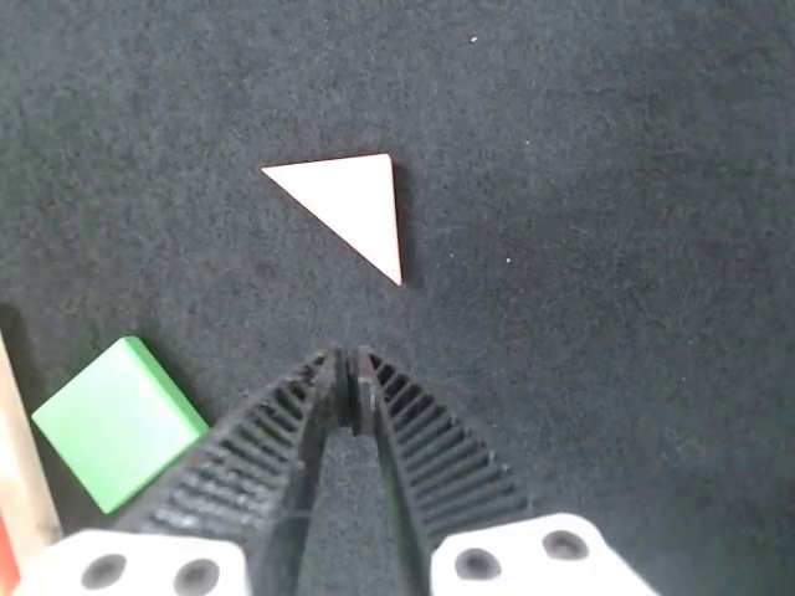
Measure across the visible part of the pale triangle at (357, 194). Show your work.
Physical size ~ 2.7 cm
Edges: (330, 228), (390, 156)
Size in the image = sqrt((390 - 330)**2 + (228 - 156)**2) = 94 px
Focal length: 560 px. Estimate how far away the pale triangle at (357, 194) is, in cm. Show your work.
Depth = focal length * physical size / size in the image = 560 * 2.7 / 94 = 16.1 cm
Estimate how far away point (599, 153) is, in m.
0.157
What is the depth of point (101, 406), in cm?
15.8
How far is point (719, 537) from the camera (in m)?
0.154
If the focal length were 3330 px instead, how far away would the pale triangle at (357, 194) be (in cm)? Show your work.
Depth = focal length * physical size / size in the image = 3330 * 2.7 / 94 = 95.6 cm
